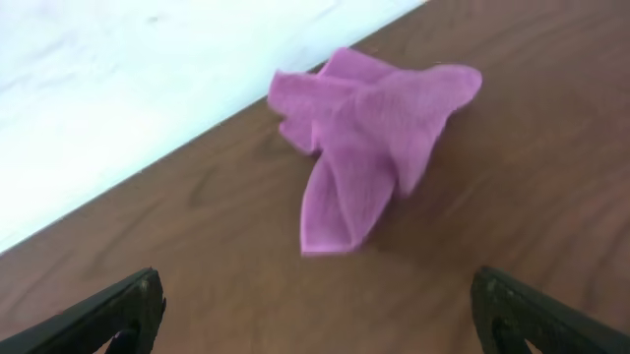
According to the wrist camera, the cloth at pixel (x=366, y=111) sits relative to the claw's center line at 9 mm up.
The lateral shift required before the jaws line up with the cloth is 44 mm right.
Along the tool axis, the cloth sits beyond the tool tip by 192 mm.
